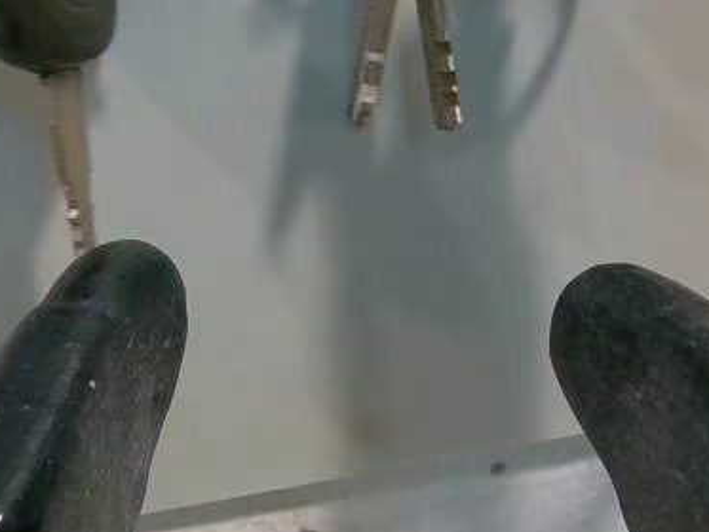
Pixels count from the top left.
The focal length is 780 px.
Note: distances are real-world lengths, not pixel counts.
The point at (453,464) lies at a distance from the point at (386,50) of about 0.12 m.
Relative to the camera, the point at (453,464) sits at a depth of 0.22 m.
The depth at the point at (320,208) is 0.18 m.
